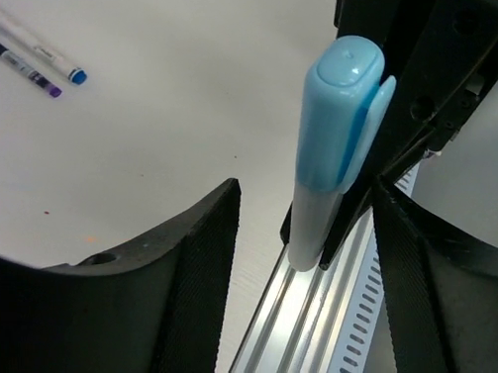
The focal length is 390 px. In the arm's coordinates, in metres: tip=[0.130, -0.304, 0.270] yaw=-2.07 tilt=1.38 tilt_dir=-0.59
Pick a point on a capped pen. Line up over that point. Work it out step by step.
Capped pen: pixel (337, 126)
Going straight down, the gripper lands at: (303, 185)
Error right in the picture ~ -0.019 m (measured in the arm's xy plane; from this camera angle, the point appears right of the landing spot)
Error up in the picture ~ -0.008 m (measured in the arm's xy plane; from this camera angle, the point appears above the landing spot)
Picture right, in the arm's axes = (cos(yaw), sin(yaw)) = (cos(-2.07), sin(-2.07)) = (-0.479, -0.878)
Picture up, in the arm's axes = (-sin(yaw), cos(yaw)) = (0.878, -0.479)
Move = error right * picture right + error up * picture up = -0.019 * (-0.479, -0.878) + (-0.008) * (0.878, -0.479) = (0.002, 0.021) m
New position = tip + move = (0.130, -0.304) + (0.002, 0.021) = (0.132, -0.283) m
Length of the move = sqrt(0.002**2 + 0.021**2) = 0.021 m
Lined up already (within 0.02 m)? 0.021 >= 0.02, so no
